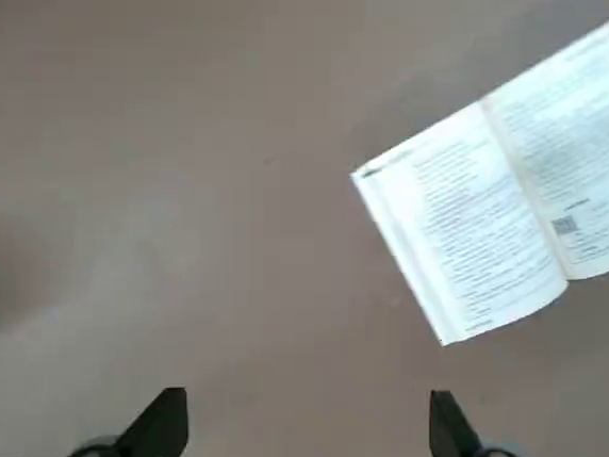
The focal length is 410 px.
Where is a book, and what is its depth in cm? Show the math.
Location: (536, 191)
Opposite edges: (482, 99), (580, 278)
Span in the image = √((580 - 482)² + (278 - 99)²) = 204 px
Physical span ≈ 23.7 cm
Distance from the camera = focal length · physical span / span in the image = 410 · 23.7 / 204 = 47.6 cm
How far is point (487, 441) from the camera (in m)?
0.53
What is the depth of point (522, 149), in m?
0.45
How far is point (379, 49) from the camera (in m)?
0.45
